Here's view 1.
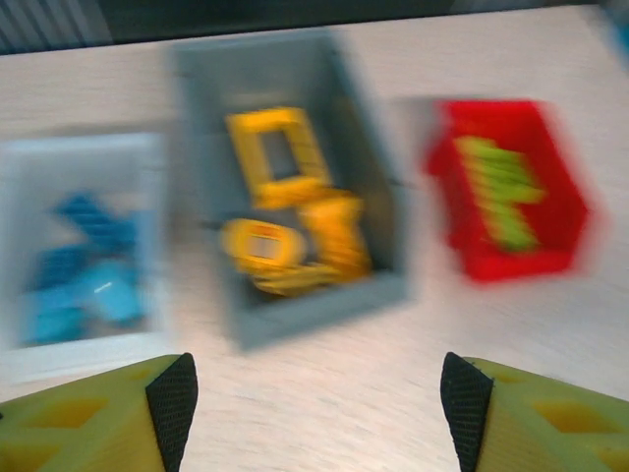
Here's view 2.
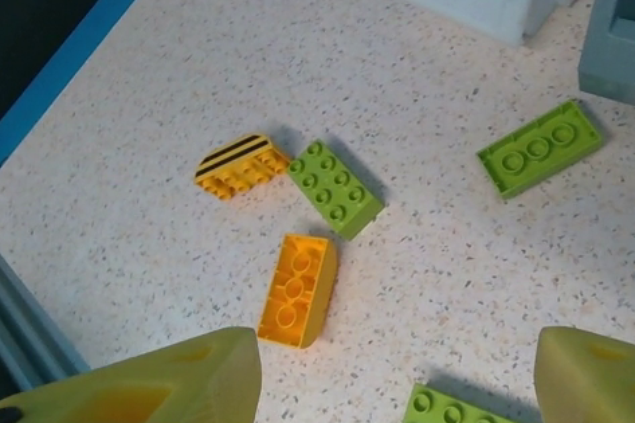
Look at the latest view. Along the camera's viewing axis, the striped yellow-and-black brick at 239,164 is 13.9 inches out.
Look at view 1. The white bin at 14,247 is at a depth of 11.1 inches.
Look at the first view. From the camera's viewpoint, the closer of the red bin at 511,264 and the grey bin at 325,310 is the grey bin.
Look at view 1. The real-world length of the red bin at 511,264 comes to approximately 7.1 inches.
